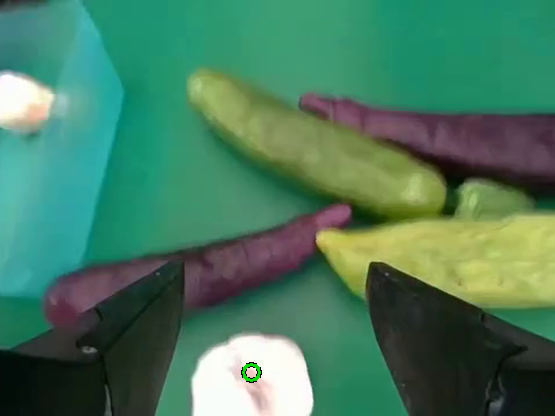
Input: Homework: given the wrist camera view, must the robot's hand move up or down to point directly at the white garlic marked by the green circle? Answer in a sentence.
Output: That's a move down.
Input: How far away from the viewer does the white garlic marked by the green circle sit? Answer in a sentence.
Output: Its depth is about 16.4 centimetres.
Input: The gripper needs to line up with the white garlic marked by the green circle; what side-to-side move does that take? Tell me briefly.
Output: Just about 0.7 centimetres to the left.
